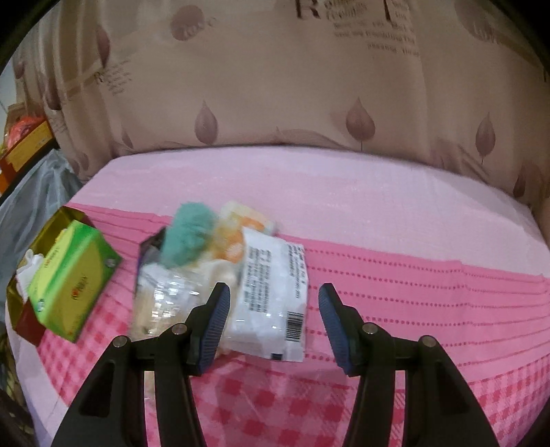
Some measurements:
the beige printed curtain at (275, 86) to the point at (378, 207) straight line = 249 millimeters.
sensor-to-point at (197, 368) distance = 60 millimeters.
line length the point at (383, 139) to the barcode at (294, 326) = 317 millimeters.
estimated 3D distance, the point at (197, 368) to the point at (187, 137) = 451 millimeters.
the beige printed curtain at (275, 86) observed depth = 288 millimeters.
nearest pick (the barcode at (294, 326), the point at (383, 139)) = The barcode at (294, 326).
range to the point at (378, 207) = 242 millimeters.
